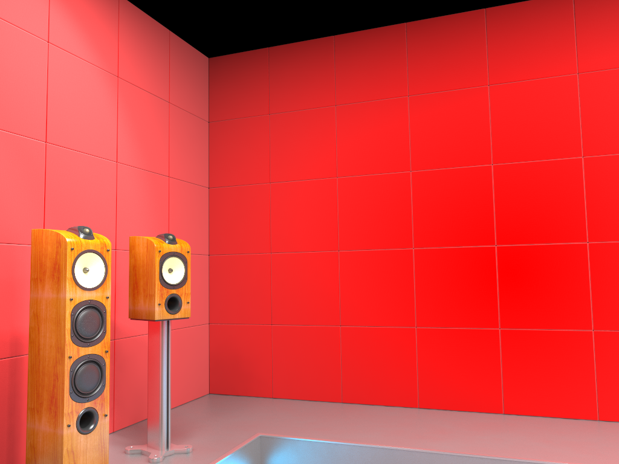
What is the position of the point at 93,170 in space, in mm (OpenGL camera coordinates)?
(-1160, 329, -2877)

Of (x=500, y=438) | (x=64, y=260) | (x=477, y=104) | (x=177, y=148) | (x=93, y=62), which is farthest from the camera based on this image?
(x=177, y=148)

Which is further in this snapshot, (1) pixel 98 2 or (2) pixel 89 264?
(1) pixel 98 2

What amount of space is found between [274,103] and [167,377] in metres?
2.10

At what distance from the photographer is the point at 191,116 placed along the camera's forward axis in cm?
381

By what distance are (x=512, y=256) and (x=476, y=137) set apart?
77 cm

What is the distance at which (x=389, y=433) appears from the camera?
2.83 meters

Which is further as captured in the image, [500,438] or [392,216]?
[392,216]

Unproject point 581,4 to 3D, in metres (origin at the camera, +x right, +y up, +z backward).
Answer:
(1.61, 1.35, -3.18)

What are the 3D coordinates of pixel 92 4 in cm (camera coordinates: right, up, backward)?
(-118, 124, -293)

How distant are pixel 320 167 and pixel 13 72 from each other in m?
1.91

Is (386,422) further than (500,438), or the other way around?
(386,422)

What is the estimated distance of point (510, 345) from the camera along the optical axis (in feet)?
10.5

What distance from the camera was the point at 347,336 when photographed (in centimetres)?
354

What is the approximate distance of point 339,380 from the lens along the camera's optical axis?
3535 millimetres

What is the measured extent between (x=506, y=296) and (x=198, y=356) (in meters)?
2.09

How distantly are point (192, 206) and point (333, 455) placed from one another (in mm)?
1932

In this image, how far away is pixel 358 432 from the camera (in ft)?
9.39

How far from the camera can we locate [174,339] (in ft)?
11.5

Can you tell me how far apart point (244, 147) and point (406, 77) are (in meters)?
1.24

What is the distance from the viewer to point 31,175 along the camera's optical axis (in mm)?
2497

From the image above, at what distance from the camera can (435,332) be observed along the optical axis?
3.34 m

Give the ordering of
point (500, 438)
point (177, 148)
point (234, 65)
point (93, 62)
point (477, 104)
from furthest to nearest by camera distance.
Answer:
point (234, 65)
point (177, 148)
point (477, 104)
point (93, 62)
point (500, 438)
